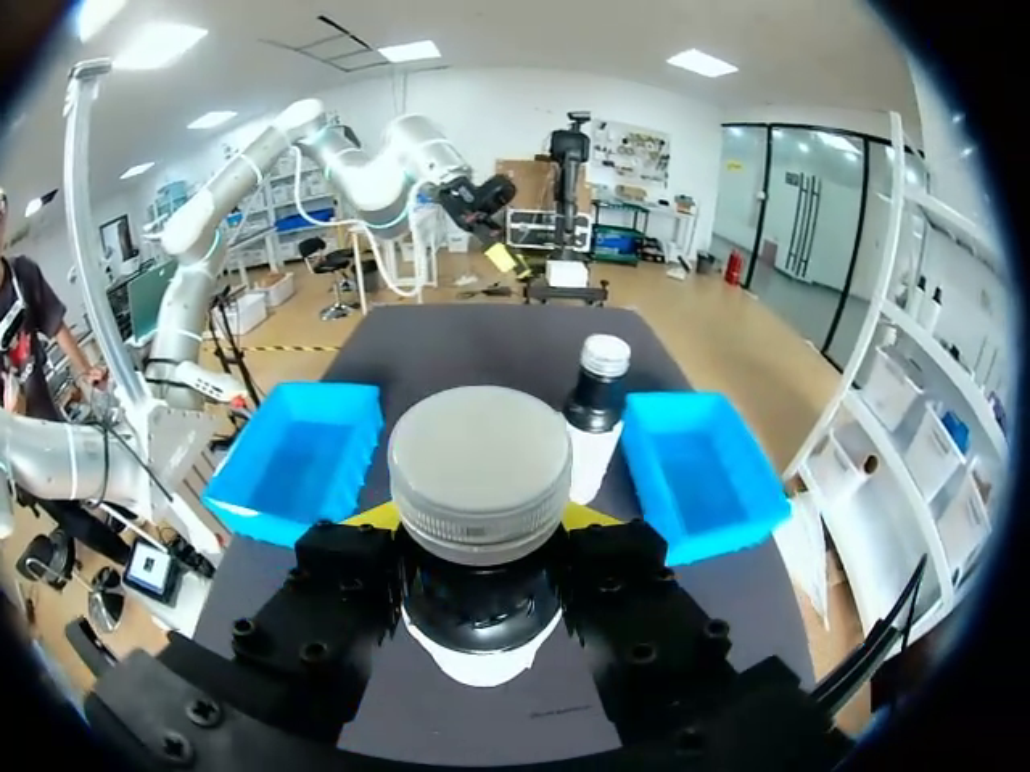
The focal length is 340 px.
In which direction, left or right, would the blue bin at (710, 491) travel across the frame if it were taken away from the middle?
Options: left | right
right

Is the blue bin at (710, 491) less or more of a hazard to an arm working on the left side of the view than to one on the right?
Options: more | less
less

